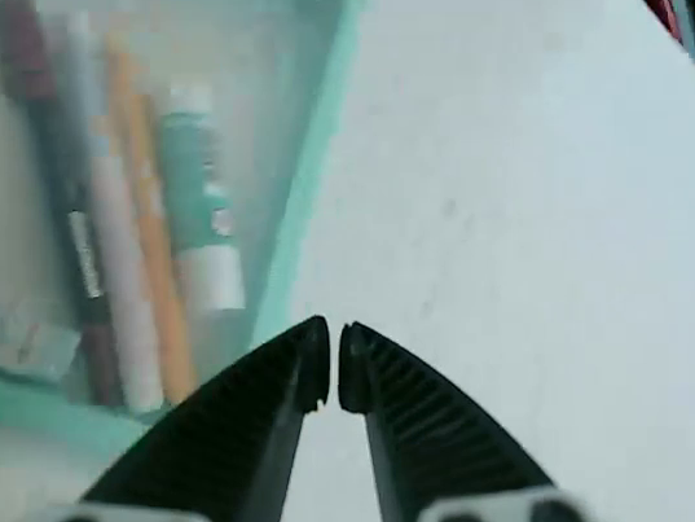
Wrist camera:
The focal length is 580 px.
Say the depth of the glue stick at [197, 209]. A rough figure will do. I'd say 23 centimeters.
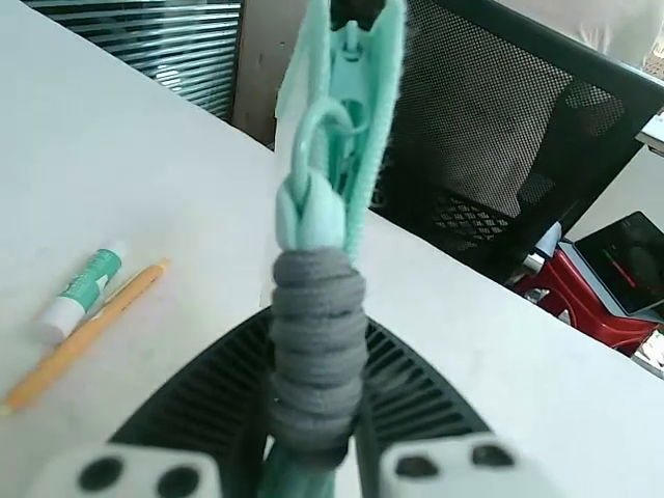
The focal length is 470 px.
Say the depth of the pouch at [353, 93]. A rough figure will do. I'd say 11 centimeters.
